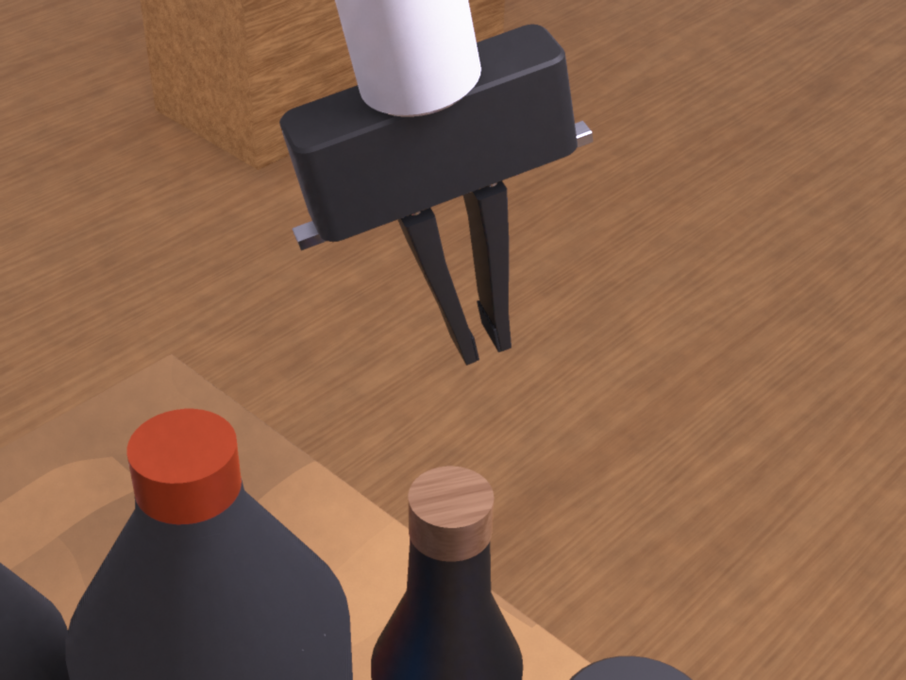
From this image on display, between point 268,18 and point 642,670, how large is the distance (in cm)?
199.9

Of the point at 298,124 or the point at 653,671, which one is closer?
the point at 298,124

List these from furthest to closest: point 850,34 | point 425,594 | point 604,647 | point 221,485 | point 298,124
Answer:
point 850,34 > point 604,647 > point 298,124 > point 425,594 > point 221,485

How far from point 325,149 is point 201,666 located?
0.211m

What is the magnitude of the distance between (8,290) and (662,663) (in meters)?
1.880

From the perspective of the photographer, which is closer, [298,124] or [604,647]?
[298,124]

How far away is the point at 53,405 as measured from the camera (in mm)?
2009

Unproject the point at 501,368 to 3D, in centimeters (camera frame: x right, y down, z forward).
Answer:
(7.6, 4.5, 209.5)

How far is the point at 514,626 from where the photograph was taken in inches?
28.09

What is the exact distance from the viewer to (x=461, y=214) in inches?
95.73

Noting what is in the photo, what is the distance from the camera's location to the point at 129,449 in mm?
367

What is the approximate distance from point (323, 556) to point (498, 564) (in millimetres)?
1054

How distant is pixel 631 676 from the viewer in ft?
1.810

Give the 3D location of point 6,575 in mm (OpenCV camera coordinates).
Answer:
(-150, 79, 449)

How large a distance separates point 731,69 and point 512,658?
8.365ft

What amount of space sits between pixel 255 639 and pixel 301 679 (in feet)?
0.070

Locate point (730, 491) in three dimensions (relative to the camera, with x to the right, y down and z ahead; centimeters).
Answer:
(39.4, 21.5, 189.4)

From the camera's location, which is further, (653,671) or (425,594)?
(653,671)

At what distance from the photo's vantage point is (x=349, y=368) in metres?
2.088

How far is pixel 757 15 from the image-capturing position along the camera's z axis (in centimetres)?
310.4

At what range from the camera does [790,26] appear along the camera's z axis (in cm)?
306.0

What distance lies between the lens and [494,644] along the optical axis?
0.500 meters

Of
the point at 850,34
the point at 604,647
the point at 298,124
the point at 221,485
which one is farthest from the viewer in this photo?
the point at 850,34
